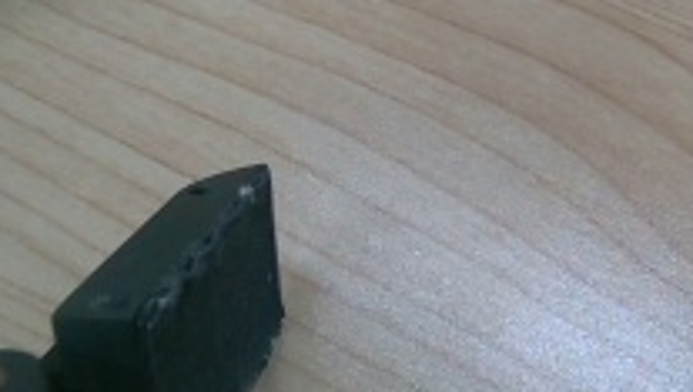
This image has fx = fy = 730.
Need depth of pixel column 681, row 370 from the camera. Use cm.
Looks like 9.8 cm.

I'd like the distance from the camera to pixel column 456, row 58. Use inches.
Looks like 5.0 in.

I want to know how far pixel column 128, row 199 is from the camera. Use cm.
12.5 cm.

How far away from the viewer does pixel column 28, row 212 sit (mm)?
I'd say 127 mm.

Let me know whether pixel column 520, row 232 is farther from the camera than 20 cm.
no

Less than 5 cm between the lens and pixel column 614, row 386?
no

